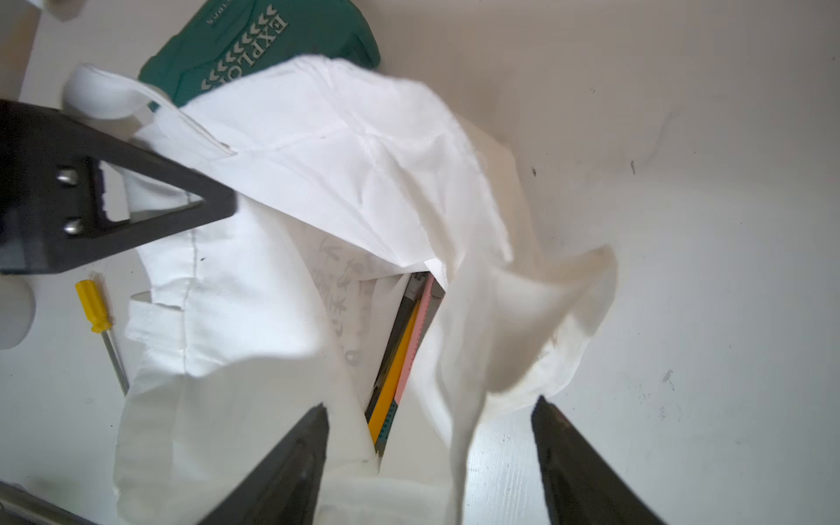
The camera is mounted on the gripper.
Input: right or left: where does the dark green case at pixel 254,40 have to go to get to the yellow art knife at pixel 395,368?
Output: right
Input: To reach the dark green case at pixel 254,40, which vertical direction in the picture must the yellow art knife at pixel 395,368 travel?
Output: up
